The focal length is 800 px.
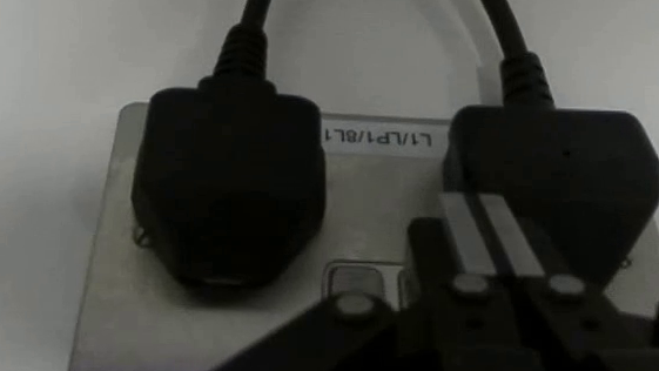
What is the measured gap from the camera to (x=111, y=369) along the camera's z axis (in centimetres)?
17.8

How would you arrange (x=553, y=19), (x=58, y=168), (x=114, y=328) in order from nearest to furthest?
1. (x=114, y=328)
2. (x=58, y=168)
3. (x=553, y=19)

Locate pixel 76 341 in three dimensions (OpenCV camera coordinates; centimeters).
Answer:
(-5.7, 3.5, 18.1)

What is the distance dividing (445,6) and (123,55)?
0.105m

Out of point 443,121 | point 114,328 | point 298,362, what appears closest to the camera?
point 298,362

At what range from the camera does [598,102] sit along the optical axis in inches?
9.64

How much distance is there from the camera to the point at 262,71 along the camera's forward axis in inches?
8.62

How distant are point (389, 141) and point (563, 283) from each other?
0.337 feet

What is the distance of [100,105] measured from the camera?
0.225 meters

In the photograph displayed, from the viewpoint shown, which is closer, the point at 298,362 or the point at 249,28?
the point at 298,362

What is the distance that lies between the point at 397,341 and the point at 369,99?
4.90 inches

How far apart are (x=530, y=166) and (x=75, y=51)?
0.444 ft

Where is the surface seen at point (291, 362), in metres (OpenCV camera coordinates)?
(-0.005, 0.023, 0.108)

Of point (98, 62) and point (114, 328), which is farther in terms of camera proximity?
point (98, 62)

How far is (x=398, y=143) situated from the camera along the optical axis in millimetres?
225

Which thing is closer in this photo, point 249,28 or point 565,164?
point 565,164

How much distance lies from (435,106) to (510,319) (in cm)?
12.7

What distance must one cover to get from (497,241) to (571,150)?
0.196 feet

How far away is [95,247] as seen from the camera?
196 millimetres

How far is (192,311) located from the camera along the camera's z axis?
188 millimetres

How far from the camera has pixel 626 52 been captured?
0.259m

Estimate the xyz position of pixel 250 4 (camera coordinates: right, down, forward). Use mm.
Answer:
(-23, -53, 232)

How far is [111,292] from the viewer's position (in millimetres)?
189
